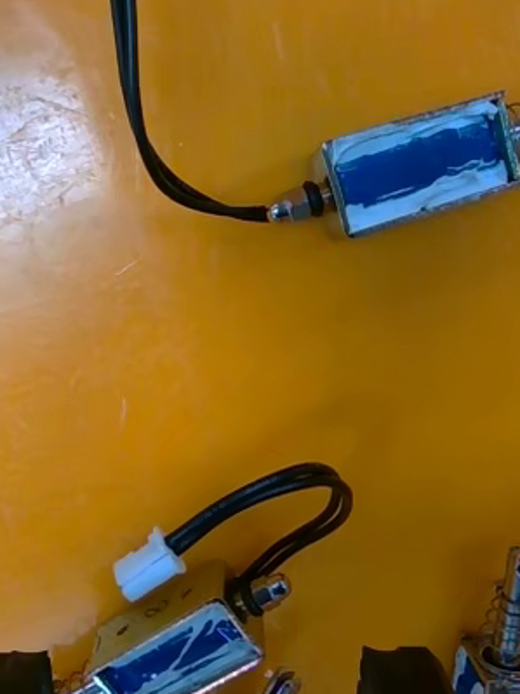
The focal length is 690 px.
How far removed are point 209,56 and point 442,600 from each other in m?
0.113

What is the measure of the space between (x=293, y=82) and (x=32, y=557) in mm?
100

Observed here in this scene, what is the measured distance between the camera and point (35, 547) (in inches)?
5.06

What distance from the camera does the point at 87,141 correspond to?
115 millimetres

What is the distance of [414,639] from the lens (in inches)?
5.57

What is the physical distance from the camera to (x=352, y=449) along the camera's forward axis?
0.131 meters

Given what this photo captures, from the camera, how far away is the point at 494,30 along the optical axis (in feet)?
0.388

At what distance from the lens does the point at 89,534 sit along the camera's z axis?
12.9 cm

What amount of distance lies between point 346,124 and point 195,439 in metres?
0.062

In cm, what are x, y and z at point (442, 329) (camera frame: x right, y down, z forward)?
(3.3, -0.3, 12.8)

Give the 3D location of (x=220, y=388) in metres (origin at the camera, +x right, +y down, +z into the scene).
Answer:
(-0.007, 0.008, 0.126)

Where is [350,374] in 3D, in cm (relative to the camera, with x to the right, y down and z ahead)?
(1.7, 0.5, 12.8)

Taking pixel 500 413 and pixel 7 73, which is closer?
pixel 7 73

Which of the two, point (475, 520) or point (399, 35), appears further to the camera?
point (475, 520)

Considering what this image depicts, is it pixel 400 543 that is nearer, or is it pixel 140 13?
pixel 140 13

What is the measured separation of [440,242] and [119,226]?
0.188 feet

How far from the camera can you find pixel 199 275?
0.398ft

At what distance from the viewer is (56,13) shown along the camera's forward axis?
11.0cm

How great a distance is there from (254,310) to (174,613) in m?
0.057

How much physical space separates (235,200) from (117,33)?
0.120ft

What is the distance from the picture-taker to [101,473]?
0.127 meters
